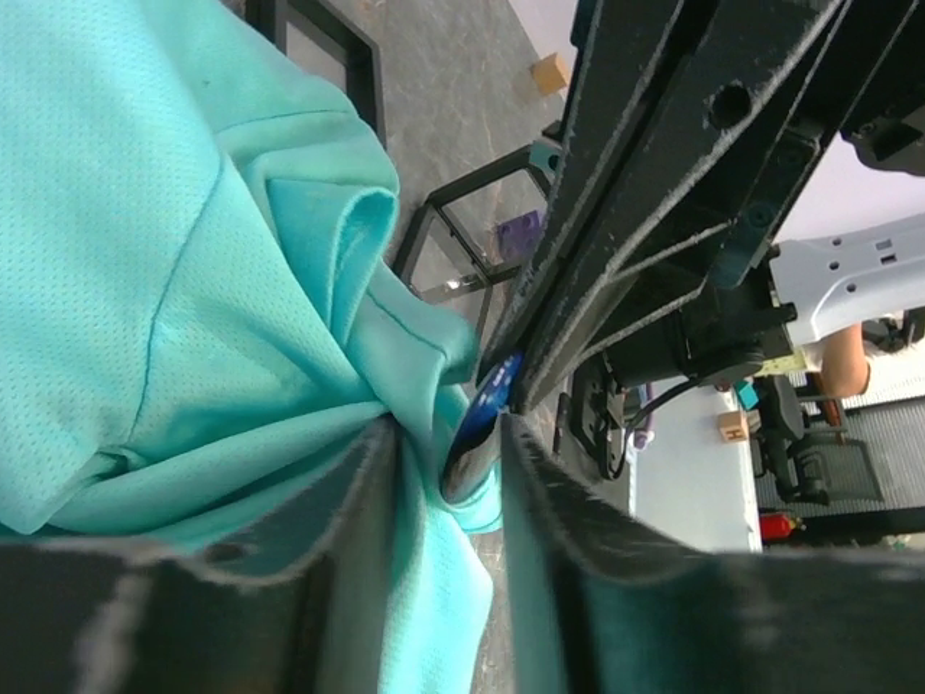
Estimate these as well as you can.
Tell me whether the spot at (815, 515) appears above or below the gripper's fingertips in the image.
The spot at (815, 515) appears below the gripper's fingertips in the image.
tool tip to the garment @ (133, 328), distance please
71 mm in a straight line.
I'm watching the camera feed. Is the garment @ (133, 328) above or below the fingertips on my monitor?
In the photo, the garment @ (133, 328) is above the fingertips.
